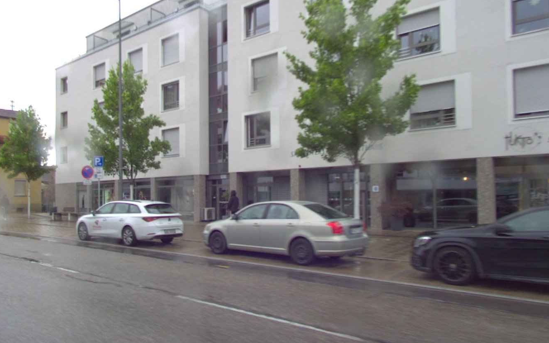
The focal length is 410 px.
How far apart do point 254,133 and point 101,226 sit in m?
11.5

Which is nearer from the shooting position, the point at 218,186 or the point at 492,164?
the point at 492,164

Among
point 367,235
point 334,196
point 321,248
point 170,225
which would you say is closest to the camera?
point 321,248

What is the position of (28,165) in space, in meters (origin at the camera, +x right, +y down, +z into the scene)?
(-17.82, -0.43, 28.19)

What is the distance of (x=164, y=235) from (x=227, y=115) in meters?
13.7

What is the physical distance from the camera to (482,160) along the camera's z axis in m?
16.6

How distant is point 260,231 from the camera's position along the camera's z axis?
1018 cm

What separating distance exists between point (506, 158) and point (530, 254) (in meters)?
11.2

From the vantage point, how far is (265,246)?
10.2 meters

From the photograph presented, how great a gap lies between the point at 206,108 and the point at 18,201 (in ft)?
87.6

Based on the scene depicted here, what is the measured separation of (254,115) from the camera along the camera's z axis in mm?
22934

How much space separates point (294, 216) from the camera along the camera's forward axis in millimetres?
10941

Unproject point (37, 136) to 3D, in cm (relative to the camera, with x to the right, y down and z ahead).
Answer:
(-1826, -267, 3014)

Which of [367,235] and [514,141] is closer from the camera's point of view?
[367,235]

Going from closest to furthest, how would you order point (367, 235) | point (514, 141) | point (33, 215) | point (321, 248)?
point (321, 248)
point (367, 235)
point (514, 141)
point (33, 215)

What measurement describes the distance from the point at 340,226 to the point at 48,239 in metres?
11.6

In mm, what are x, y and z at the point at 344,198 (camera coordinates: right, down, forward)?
(3397, 1326, 20814)

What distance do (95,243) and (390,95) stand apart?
37.8 feet

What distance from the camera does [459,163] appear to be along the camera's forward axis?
17.8 m

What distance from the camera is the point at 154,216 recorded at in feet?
40.2

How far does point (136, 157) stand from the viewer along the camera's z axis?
21358 mm

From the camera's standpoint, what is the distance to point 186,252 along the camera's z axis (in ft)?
37.7
